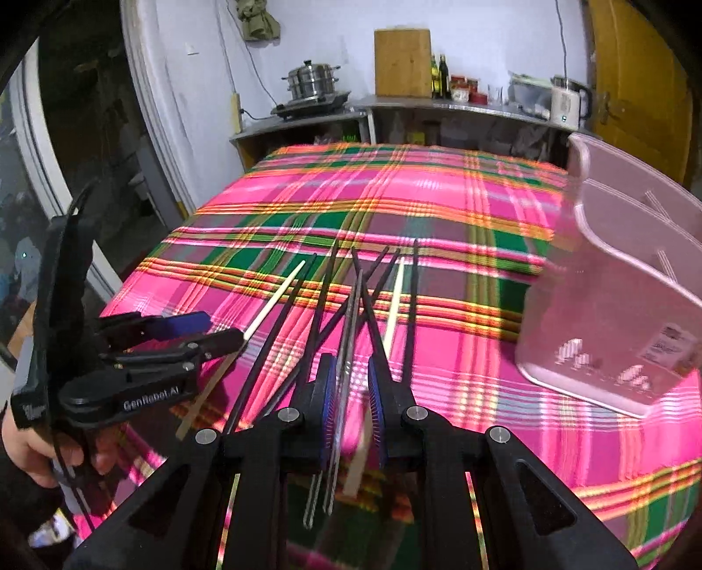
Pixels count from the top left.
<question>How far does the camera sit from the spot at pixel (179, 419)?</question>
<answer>6.4 in</answer>
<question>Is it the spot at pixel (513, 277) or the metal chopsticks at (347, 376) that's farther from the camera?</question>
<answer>the spot at pixel (513, 277)</answer>
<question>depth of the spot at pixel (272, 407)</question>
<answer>6.4 in</answer>
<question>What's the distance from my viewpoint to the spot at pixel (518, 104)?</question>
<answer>36.6 in</answer>
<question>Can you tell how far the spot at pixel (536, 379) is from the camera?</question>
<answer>5.7 in</answer>
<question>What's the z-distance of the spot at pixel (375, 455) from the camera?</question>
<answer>5.3 in</answer>
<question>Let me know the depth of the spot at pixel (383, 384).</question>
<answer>3.7 in</answer>
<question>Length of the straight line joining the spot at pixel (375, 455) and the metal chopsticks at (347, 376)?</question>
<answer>2.2 in</answer>
